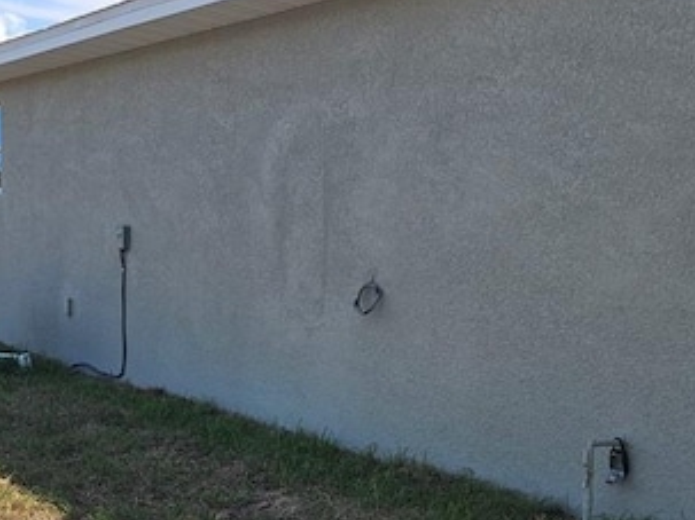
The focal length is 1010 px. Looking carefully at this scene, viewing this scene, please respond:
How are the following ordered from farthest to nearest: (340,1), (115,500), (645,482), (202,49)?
1. (202,49)
2. (340,1)
3. (115,500)
4. (645,482)

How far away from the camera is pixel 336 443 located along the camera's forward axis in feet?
18.5

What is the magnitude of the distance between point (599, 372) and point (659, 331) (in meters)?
0.36

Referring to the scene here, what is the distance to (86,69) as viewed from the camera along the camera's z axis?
850 centimetres

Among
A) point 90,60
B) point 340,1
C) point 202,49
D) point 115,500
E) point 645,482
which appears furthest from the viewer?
point 90,60

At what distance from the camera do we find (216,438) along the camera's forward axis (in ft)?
18.9

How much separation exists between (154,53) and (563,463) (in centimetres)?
465

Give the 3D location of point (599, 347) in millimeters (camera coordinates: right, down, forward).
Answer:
(1052, 362, 4114)

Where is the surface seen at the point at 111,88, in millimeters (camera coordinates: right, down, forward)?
(-1796, -1307, 8134)

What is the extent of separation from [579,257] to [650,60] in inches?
33.2

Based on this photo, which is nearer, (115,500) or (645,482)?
(645,482)

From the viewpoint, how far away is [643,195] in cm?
394

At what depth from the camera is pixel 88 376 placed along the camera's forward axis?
802cm

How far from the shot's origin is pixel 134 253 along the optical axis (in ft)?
25.5

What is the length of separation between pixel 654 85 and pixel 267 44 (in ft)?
9.99

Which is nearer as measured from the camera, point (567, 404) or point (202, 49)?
point (567, 404)

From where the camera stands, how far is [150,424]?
6.22m

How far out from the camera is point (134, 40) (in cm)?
751

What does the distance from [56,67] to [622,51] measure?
6.03 metres

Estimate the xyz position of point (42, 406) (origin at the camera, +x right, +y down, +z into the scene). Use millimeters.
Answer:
(-1974, 968, 6757)

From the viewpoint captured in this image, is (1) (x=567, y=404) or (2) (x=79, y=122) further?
(2) (x=79, y=122)

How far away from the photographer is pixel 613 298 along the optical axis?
4055mm

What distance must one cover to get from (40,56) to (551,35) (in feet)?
17.3
